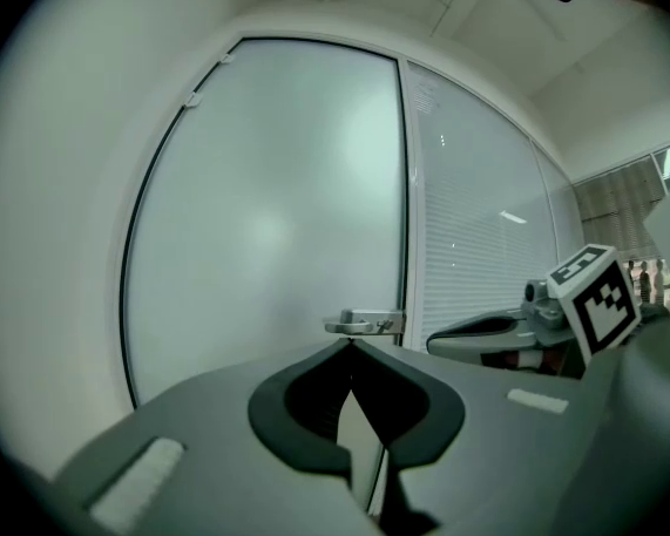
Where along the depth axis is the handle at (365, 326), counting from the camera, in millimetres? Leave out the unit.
441
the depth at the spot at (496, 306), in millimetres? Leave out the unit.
547
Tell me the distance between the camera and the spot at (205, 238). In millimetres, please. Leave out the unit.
405
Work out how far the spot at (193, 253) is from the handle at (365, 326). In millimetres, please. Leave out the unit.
486
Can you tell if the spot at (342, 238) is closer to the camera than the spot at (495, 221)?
yes
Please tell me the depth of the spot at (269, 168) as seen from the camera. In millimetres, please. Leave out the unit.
439
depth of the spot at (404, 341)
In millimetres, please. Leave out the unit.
453
